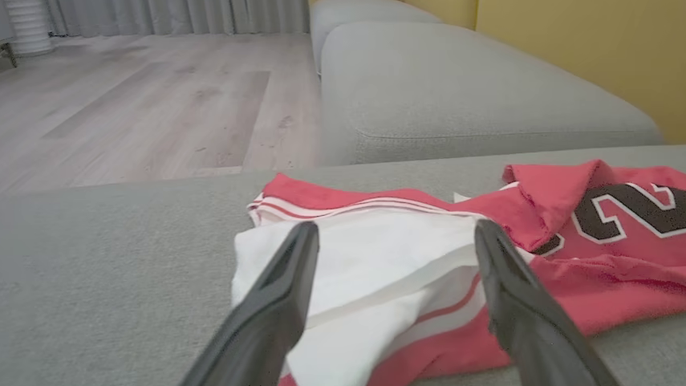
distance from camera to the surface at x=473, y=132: 22.4 in
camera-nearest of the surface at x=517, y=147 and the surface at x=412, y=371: the surface at x=412, y=371
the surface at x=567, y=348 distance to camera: 2.4 in
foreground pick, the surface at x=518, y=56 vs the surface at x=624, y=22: the surface at x=624, y=22
